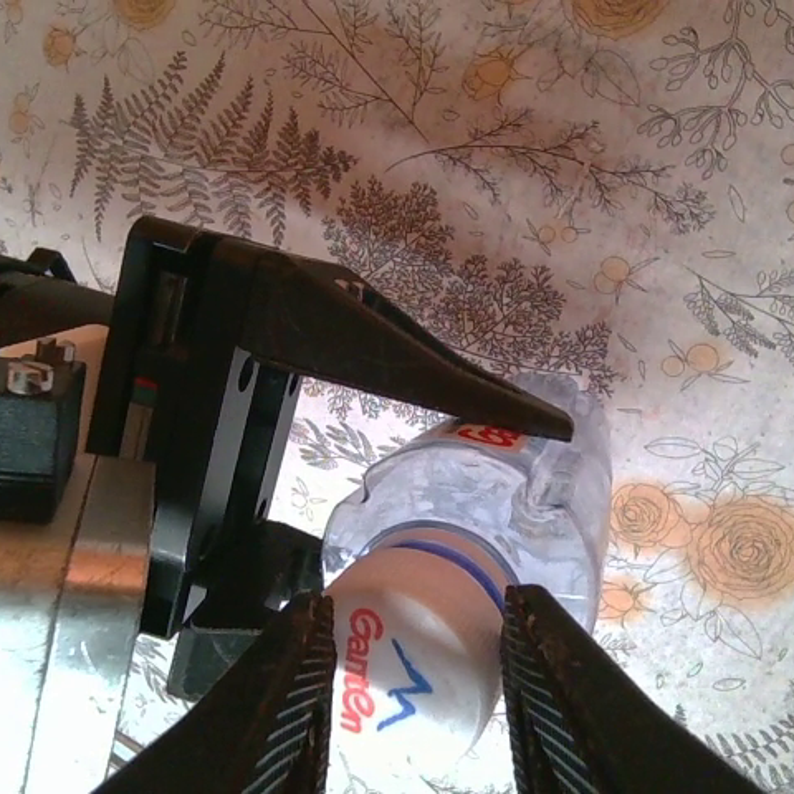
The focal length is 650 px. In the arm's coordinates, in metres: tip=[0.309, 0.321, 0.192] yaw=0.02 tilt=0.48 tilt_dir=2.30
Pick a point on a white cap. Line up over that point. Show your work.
White cap: at (417, 616)
Spot straight below the gripper: (421, 618)
Offset right in the picture ~ 0.001 m
Offset up in the picture ~ 0.004 m
Picture right, in the arm's axes = (cos(yaw), sin(yaw)) = (cos(0.02), sin(0.02)) = (1.000, 0.020)
Picture up, in the arm's axes = (-sin(yaw), cos(yaw)) = (-0.020, 1.000)
Move = offset right * picture right + offset up * picture up = 0.001 * (1.000, 0.020) + 0.004 * (-0.020, 1.000) = (0.001, 0.004) m
Goal = tip + move = (0.309, 0.321) + (0.001, 0.004) = (0.310, 0.325) m
Length of the move = sqrt(0.001**2 + 0.004**2) = 0.004 m
Already lined up (within 0.02 m)? 0.004 < 0.02, so yes
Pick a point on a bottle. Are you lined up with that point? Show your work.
Bottle: at (473, 511)
Spot straight below the gripper: (421, 618)
Offset right in the picture ~ 0.001 m
Offset up in the picture ~ 0.009 m
Picture right, in the arm's axes = (cos(yaw), sin(yaw)) = (cos(0.02), sin(0.02)) = (1.000, 0.020)
Picture up, in the arm's axes = (-sin(yaw), cos(yaw)) = (-0.020, 1.000)
Move = offset right * picture right + offset up * picture up = 0.001 * (1.000, 0.020) + 0.009 * (-0.020, 1.000) = (0.001, 0.009) m
Goal = tip + move = (0.309, 0.321) + (0.001, 0.009) = (0.310, 0.330) m
Length of the move = sqrt(0.001**2 + 0.009**2) = 0.009 m
Lined up (within 0.02 m)? 0.009 < 0.02, so yes
